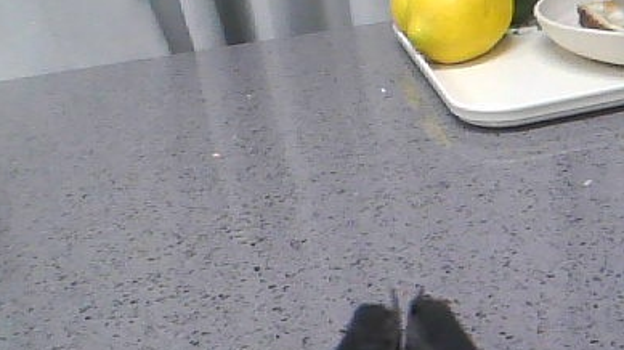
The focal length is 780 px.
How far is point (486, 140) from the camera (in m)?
0.407
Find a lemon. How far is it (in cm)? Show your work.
Position in the image: (461, 5)
Endpoints: (408, 14), (510, 14)
Apparent span = 510 - 408 = 102 px
Actual span: about 7.0 cm
Depth = focal length * actual span / apparent span = 780 * 7.0 / 102 = 53.5 cm
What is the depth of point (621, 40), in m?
0.443
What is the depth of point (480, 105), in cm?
45.2
